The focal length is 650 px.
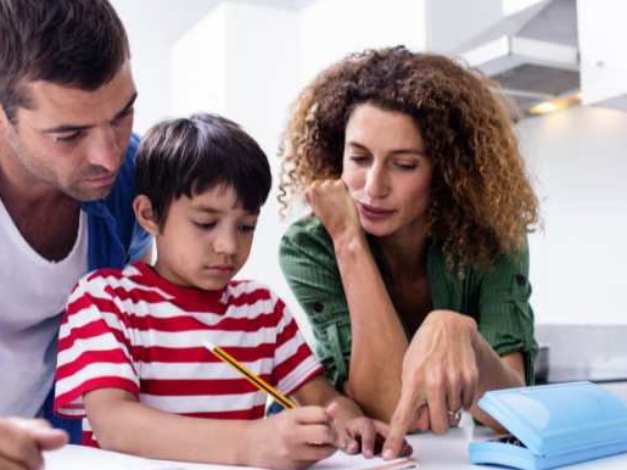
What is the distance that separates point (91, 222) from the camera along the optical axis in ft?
3.60

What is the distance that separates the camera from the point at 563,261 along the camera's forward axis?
2075 millimetres

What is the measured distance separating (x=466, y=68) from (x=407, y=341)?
25.4 inches

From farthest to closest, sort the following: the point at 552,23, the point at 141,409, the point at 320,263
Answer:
the point at 552,23 > the point at 320,263 > the point at 141,409

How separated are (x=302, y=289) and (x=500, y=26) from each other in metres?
1.26

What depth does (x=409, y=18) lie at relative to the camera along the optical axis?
2.04 m

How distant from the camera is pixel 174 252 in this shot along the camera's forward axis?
0.96 metres

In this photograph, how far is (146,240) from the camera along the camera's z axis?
48.4 inches

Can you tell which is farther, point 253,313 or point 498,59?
point 498,59

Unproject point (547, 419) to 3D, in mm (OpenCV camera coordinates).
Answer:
(248, 196, 687)

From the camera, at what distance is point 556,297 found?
210 cm

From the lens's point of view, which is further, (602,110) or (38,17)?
(602,110)

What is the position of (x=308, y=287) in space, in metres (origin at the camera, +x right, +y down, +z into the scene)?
(-0.01, 0.10, 1.19)

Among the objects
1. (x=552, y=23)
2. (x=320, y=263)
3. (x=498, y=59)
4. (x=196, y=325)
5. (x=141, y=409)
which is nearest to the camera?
(x=141, y=409)

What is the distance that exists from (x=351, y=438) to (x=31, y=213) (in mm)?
636

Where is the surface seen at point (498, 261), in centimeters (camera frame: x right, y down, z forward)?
(34, 5, 118)

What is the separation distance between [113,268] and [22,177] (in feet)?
0.69

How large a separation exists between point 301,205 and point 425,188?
0.34 m

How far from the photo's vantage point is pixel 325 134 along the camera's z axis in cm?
136

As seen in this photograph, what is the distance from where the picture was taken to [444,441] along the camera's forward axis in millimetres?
885

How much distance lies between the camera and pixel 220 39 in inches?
104

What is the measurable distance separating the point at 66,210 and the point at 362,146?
0.52 meters

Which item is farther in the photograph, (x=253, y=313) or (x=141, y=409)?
(x=253, y=313)
